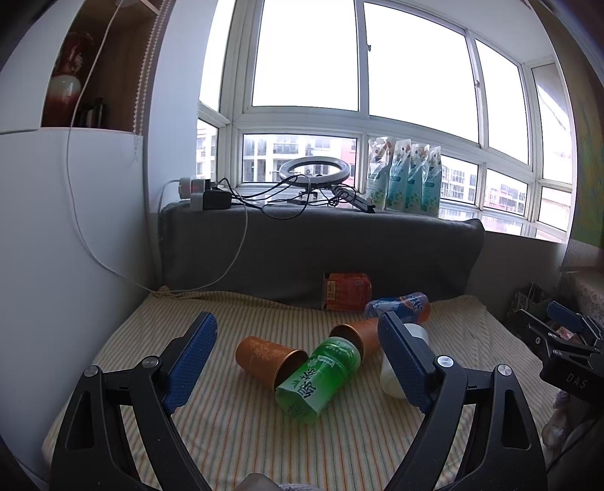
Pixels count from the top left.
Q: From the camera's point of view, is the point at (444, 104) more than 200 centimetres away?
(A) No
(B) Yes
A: A
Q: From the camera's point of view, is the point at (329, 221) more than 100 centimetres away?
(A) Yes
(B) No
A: B
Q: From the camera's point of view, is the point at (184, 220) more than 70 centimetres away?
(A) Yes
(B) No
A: B
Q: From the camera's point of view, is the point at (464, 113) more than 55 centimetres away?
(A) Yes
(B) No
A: A
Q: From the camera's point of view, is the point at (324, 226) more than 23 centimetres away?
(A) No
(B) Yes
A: B
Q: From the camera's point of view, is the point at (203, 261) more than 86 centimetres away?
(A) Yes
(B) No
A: B
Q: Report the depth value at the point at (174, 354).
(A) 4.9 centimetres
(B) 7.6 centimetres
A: B
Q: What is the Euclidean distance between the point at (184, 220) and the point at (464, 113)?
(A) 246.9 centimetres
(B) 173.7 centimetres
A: B
